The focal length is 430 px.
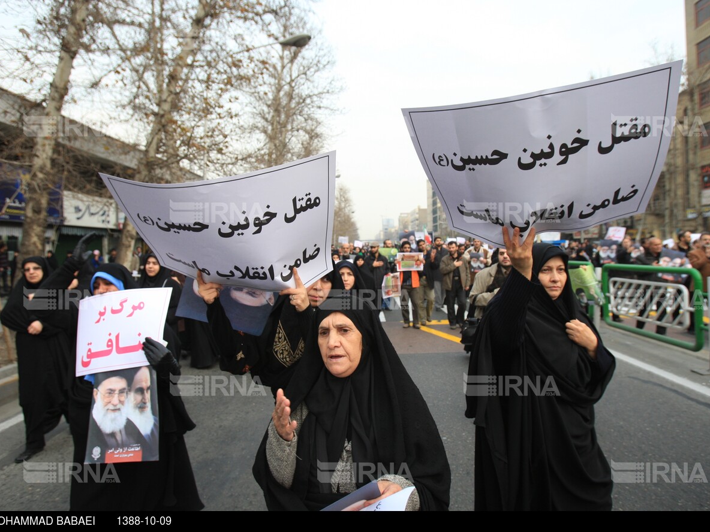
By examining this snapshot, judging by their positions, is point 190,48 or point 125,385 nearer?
point 125,385

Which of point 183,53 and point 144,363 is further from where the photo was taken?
point 183,53

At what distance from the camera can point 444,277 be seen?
8.63 metres

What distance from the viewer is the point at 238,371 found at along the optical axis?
7.64ft

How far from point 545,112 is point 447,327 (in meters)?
7.68

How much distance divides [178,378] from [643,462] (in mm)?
3255

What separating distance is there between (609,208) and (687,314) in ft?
19.1

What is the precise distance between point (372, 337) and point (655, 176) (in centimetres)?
127

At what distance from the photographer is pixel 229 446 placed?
3647mm

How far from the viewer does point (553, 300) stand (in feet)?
6.72

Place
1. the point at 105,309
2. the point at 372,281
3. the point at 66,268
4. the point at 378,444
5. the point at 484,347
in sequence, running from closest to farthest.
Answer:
the point at 378,444, the point at 484,347, the point at 105,309, the point at 66,268, the point at 372,281

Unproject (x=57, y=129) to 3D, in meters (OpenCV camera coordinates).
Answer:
(-4.53, -2.08, 6.64)

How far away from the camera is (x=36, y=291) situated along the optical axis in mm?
3668

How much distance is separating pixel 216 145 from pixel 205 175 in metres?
1.28

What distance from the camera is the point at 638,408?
13.4 feet

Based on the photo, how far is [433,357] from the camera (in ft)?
20.8

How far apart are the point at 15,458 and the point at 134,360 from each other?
86.2 inches

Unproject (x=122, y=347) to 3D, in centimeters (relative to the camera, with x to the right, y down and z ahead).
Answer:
(-129, 45, 241)

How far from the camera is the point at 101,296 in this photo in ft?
8.28

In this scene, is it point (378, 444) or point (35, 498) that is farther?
point (35, 498)

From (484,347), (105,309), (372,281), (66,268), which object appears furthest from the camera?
(372,281)

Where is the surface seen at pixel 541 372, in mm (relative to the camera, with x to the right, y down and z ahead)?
(867, 497, 1994)

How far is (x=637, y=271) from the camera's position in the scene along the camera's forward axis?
7.27 m
